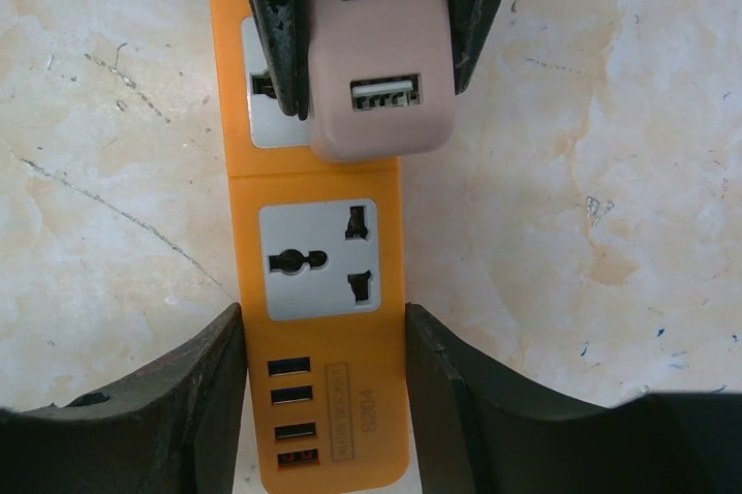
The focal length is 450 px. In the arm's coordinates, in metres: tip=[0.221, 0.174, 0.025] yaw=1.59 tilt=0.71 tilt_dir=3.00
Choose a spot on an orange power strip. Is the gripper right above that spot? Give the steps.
Orange power strip: pixel (323, 343)
Where the gripper would land: (332, 312)
Gap right in the image ≈ -0.004 m
Gap up in the image ≈ -0.004 m
Image right, in the arm's axes = (cos(yaw), sin(yaw)) = (cos(1.59), sin(1.59)) = (-0.019, 1.000)
Image up, in the arm's axes = (-sin(yaw), cos(yaw)) = (-1.000, -0.019)
Move = gap right × image right + gap up × image up = -0.004 × (-0.019, 1.000) + (-0.004) × (-1.000, -0.019) = (0.004, -0.004) m
Goal = tip + move = (0.221, 0.174) + (0.004, -0.004) = (0.225, 0.170) m
Distance to move = √(0.004² + (-0.004)²) = 0.006 m
Lined up (within 0.02 m)? 0.006 < 0.02, so yes
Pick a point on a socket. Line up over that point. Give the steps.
Socket: pixel (320, 257)
Where the gripper would land: (332, 312)
Gap right in the image ≈ -0.005 m
Gap up in the image ≈ 0.021 m
Image right, in the arm's axes = (cos(yaw), sin(yaw)) = (cos(1.59), sin(1.59)) = (-0.019, 1.000)
Image up, in the arm's axes = (-sin(yaw), cos(yaw)) = (-1.000, -0.019)
Move = gap right × image right + gap up × image up = -0.005 × (-0.019, 1.000) + 0.021 × (-1.000, -0.019) = (-0.021, -0.005) m
Goal = tip + move = (0.221, 0.174) + (-0.021, -0.005) = (0.200, 0.169) m
Distance to move = √((-0.021)² + (-0.005)²) = 0.022 m
Already lined up (within 0.02 m)? 0.022 ≥ 0.02, so no
